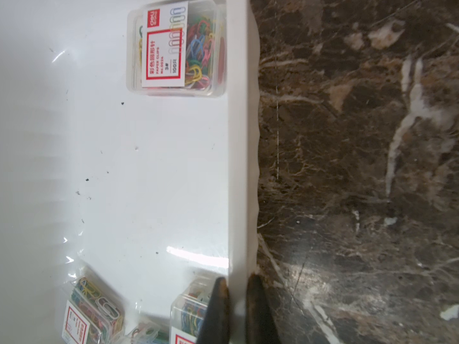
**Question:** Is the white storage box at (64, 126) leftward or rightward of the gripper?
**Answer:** left

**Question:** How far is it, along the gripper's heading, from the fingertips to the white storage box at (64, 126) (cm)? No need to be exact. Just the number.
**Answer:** 12

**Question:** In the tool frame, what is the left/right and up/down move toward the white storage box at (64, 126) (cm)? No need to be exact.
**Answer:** left: 15 / up: 3

